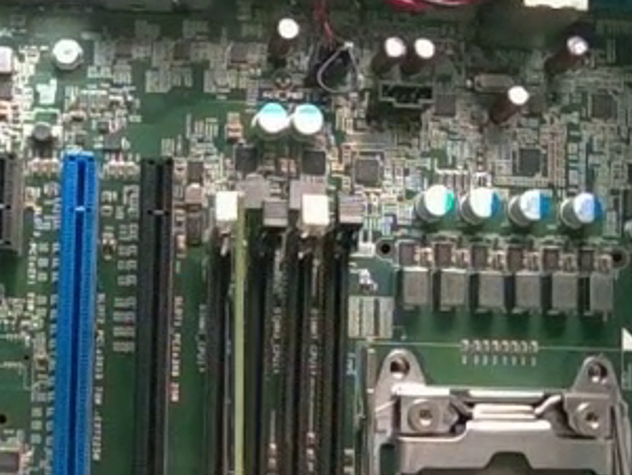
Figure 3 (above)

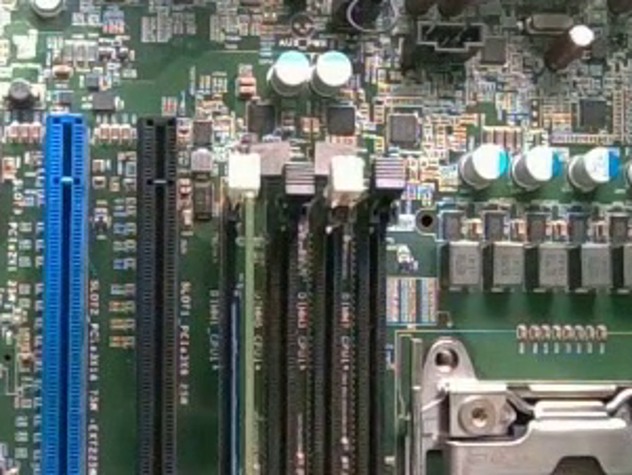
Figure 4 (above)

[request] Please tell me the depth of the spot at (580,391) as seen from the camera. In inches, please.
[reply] 7.9
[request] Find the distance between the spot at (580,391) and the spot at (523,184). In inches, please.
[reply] 2.0
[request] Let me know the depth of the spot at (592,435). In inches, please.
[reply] 7.7
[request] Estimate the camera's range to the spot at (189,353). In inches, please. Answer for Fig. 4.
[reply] 7.4
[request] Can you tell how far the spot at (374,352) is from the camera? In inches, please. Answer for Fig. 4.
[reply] 7.6
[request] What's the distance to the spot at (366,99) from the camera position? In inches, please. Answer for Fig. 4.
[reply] 8.0
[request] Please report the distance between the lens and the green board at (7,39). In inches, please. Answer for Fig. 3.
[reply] 8.8
